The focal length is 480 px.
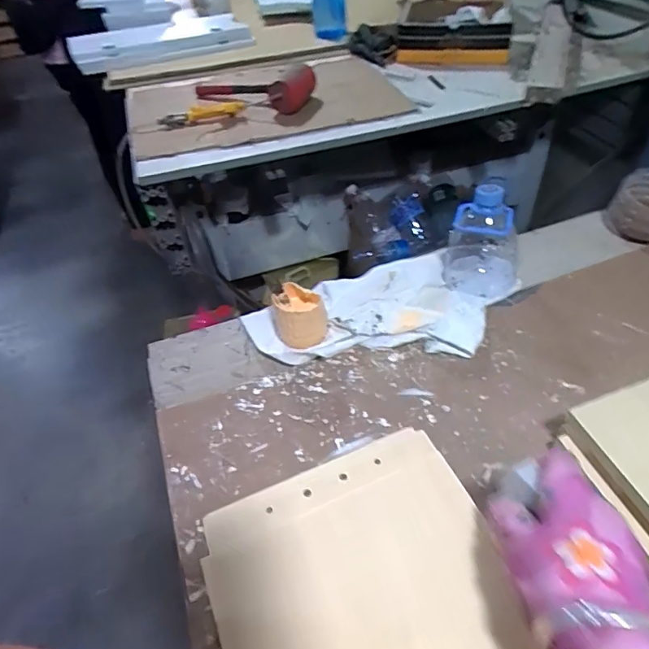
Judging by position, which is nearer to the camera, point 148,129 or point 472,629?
point 472,629

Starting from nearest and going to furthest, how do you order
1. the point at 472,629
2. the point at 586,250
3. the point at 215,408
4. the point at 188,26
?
the point at 472,629
the point at 215,408
the point at 586,250
the point at 188,26

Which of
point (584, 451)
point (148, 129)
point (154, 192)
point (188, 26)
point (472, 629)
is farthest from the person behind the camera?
point (188, 26)

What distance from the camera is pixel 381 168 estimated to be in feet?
5.070

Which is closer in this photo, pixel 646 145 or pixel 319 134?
pixel 319 134

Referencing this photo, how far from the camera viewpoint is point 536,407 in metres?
0.501

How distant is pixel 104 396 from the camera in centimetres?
188.6

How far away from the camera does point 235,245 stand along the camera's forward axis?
1.594 metres

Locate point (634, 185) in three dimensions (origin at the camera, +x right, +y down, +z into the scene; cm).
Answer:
(46.9, -20.9, 70.3)

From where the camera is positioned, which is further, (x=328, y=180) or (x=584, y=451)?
(x=328, y=180)

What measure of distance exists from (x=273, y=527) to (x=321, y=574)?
0.053m

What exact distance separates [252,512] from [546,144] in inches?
66.21

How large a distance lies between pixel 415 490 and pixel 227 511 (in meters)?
0.157

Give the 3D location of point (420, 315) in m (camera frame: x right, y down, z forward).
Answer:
(0.117, -0.010, 0.575)

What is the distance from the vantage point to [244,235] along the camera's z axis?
156.8 centimetres

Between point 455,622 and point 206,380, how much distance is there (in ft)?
1.231

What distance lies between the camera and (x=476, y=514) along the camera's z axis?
1.137 ft

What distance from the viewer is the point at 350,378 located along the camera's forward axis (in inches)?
21.63

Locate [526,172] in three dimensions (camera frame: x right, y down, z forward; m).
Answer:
(0.724, -0.541, 1.691)

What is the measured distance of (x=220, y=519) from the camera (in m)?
0.390

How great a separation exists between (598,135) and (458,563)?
1552 mm

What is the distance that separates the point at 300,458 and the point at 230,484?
0.233 feet

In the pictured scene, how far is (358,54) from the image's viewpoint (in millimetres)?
1442
